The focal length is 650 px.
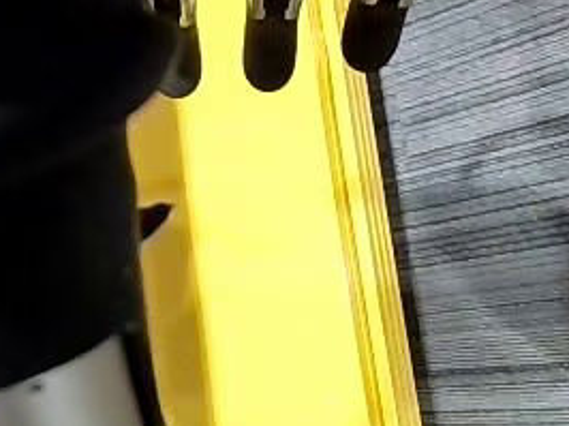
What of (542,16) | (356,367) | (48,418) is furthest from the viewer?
(542,16)

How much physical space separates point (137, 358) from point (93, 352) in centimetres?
1.1

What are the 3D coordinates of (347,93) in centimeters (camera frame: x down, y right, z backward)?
(-8.6, 4.4, -46.2)

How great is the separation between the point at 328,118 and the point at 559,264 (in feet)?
0.806

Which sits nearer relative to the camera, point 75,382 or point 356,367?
point 75,382

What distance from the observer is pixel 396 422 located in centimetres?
44.0

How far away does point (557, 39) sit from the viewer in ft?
1.799

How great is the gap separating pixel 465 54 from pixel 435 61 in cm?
2.7

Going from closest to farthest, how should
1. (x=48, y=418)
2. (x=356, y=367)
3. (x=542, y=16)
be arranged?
(x=48, y=418)
(x=356, y=367)
(x=542, y=16)

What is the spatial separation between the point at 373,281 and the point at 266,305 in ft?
0.248

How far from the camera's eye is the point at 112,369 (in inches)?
3.01

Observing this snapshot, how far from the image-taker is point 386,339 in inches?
17.57

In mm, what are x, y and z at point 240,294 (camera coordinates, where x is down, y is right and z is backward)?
(58, -32, -465)

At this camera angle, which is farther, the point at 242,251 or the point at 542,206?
the point at 542,206

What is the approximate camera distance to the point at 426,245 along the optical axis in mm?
615

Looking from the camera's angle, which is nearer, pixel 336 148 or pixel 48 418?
pixel 48 418

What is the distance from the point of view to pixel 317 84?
451mm

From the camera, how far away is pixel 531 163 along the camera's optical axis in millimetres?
564

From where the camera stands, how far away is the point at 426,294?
616 mm

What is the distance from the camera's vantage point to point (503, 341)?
581mm

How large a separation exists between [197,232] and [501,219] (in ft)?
0.887

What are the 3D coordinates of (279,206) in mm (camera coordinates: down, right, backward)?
(-5, -4, -453)

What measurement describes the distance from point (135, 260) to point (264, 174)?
1.250 ft
